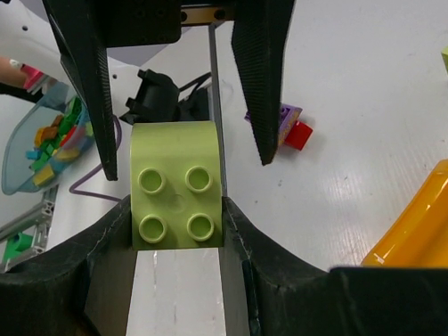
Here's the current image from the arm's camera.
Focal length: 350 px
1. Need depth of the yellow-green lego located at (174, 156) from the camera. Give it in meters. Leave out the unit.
0.123
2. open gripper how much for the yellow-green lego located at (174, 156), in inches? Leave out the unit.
1.2
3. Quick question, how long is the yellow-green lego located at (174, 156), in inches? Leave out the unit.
1.8
